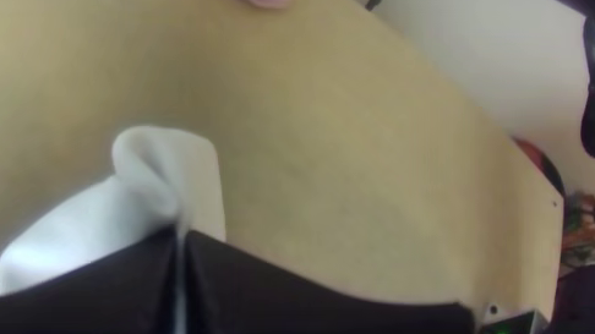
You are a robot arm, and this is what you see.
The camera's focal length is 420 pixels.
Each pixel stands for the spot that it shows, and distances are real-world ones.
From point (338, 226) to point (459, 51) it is 1543 millimetres.
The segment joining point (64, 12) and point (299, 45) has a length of 189 millimetres.
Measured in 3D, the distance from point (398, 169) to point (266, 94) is 119 millimetres.
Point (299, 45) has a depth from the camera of 342 millimetres.
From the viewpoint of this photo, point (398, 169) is 328 millimetres away.
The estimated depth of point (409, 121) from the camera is 362 millimetres.
